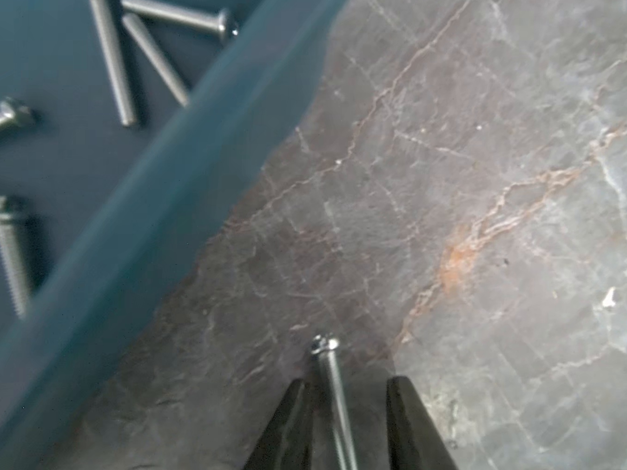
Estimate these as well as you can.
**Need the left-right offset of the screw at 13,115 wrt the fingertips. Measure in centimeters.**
9.1 centimetres to the left

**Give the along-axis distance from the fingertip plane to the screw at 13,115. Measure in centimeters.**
2.7 centimetres

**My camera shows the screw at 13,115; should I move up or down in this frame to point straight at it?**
up

